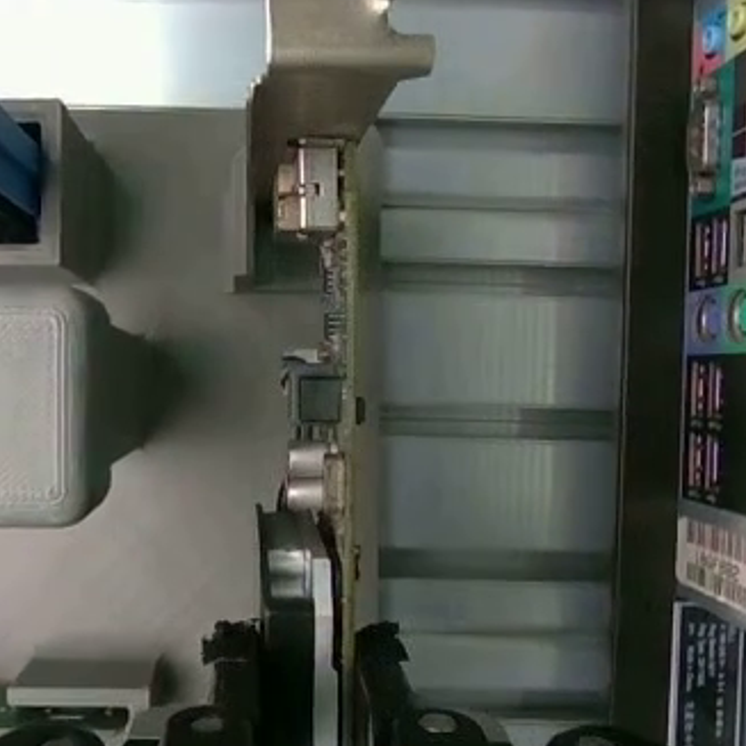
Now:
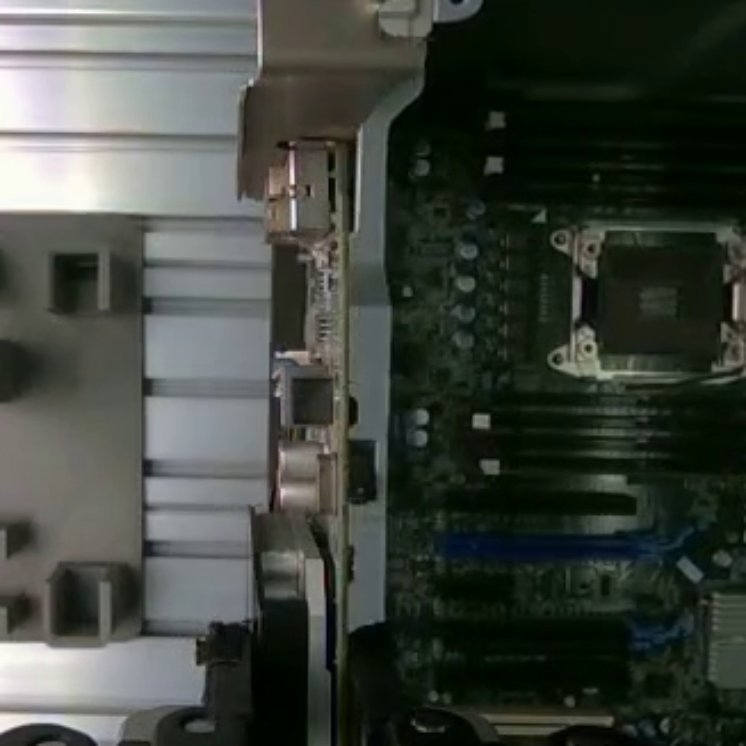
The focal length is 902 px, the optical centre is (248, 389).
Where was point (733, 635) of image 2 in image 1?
out of view
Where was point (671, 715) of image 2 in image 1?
out of view
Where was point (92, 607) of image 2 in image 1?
out of view
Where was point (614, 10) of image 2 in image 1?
out of view
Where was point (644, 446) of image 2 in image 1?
out of view
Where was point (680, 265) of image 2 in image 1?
out of view
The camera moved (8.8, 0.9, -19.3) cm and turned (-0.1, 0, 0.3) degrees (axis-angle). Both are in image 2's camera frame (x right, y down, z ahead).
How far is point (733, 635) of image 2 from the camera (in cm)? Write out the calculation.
Same point in image 1: out of view, so can't triangulate
Estimated depth ≈ 42.0 cm
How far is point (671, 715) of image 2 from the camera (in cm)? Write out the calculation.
Same point in image 1: out of view, so can't triangulate
Estimated depth ≈ 42.6 cm
